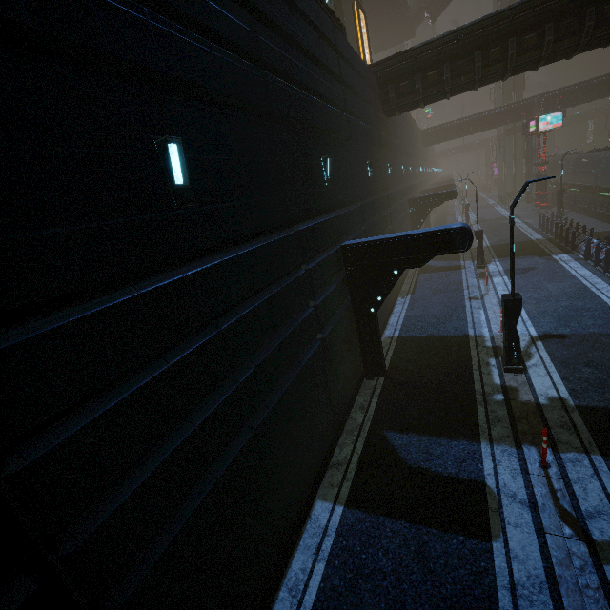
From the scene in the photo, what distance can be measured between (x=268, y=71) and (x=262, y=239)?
384cm

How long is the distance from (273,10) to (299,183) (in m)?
3.56

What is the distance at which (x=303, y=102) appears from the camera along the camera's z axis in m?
7.77

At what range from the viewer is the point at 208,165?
4.87 m

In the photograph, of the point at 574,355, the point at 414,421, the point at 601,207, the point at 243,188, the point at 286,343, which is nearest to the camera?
the point at 243,188

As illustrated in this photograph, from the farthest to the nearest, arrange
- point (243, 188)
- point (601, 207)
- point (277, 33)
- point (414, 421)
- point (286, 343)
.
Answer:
point (601, 207) > point (414, 421) > point (277, 33) > point (286, 343) > point (243, 188)

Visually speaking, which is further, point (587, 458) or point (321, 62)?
point (321, 62)

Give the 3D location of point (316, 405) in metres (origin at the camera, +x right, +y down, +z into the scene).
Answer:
(0.31, 2.58, 7.83)

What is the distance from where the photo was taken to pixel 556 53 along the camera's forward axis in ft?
45.3

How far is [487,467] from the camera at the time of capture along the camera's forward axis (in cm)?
684

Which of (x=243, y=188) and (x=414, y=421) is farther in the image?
(x=414, y=421)

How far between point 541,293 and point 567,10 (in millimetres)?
11781

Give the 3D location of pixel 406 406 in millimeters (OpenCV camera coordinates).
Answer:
(3086, 3086, 9273)

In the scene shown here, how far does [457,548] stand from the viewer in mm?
5512

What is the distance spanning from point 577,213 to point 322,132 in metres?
31.9

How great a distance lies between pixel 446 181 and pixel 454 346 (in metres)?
45.7

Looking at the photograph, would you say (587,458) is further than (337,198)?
No

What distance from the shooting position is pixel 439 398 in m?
9.26

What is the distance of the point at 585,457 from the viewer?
6566mm

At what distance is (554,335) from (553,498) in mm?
7086

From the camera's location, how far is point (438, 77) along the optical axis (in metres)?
15.2

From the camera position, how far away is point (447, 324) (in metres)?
13.6

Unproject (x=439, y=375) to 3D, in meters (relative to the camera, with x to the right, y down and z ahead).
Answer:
(4.57, 2.38, 10.34)
